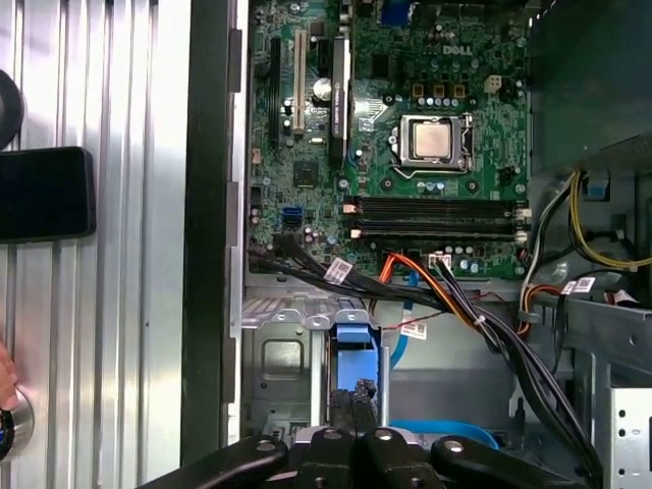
Input: Please tell me the depth of the spot at column 172, row 142 as seen from the camera. Answer in m.
Output: 0.364 m
Input: At what distance from the camera does the spot at column 158, row 49 appear? Answer in m.
Output: 0.365 m
Input: how far apart the spot at column 172, row 142 and the spot at column 464, row 178
Answer in m.
Output: 0.262 m
Input: I need to know: is the spot at column 464, row 178 over 0.51 m from the camera?
Output: nope
Input: Measure the spot at column 435, row 114 to the spot at column 454, row 361, straight line. Answer in m.
Output: 0.222 m
